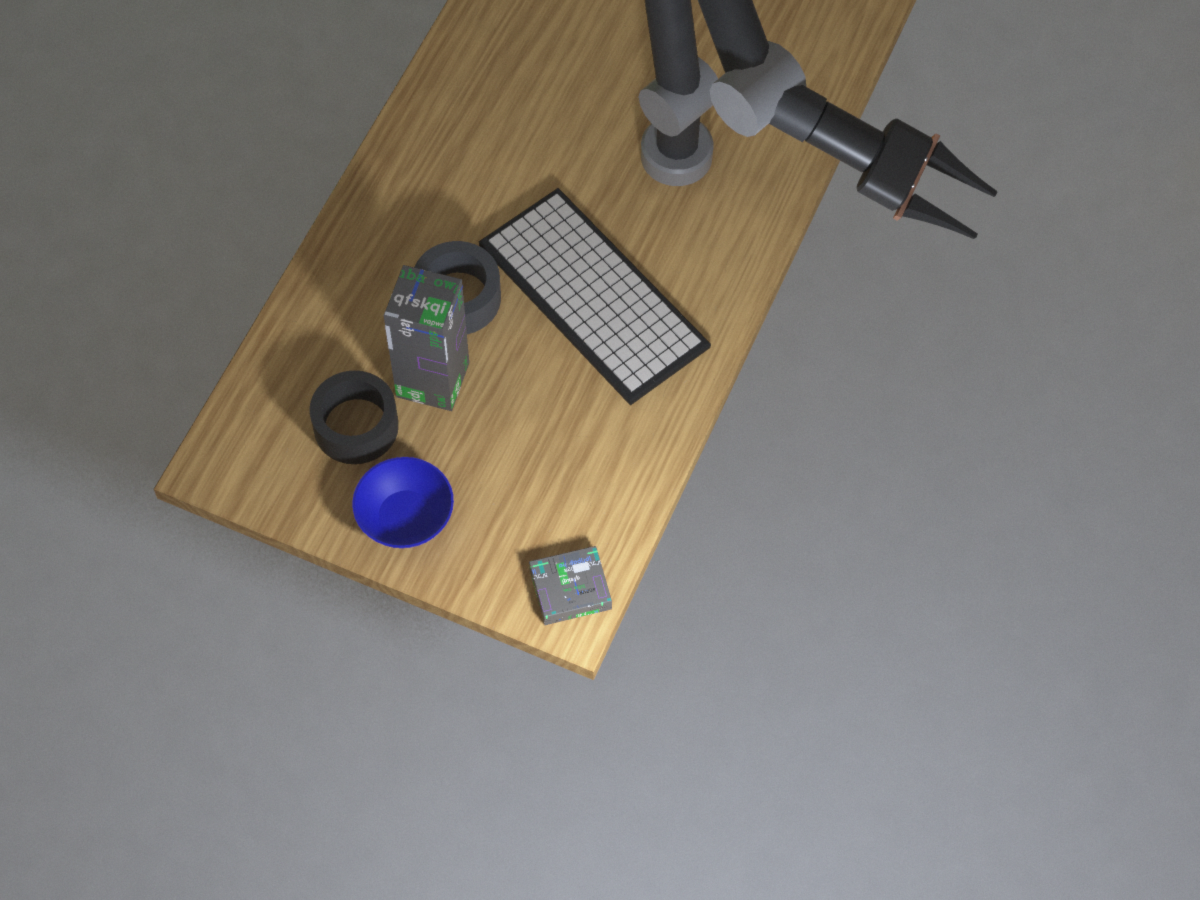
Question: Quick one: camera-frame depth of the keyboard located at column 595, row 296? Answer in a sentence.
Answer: The photo places the keyboard located at column 595, row 296 at a depth of 9.0 feet.

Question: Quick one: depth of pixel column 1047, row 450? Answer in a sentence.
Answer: The photo places pixel column 1047, row 450 at a depth of 11.3 feet.

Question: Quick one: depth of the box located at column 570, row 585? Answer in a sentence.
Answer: The photo places the box located at column 570, row 585 at a depth of 8.3 feet.

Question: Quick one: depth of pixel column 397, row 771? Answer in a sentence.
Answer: The photo places pixel column 397, row 771 at a depth of 10.4 feet.

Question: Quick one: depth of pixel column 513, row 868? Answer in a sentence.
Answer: The photo places pixel column 513, row 868 at a depth of 10.2 feet.

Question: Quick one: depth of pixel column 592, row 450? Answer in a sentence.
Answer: The photo places pixel column 592, row 450 at a depth of 8.7 feet.

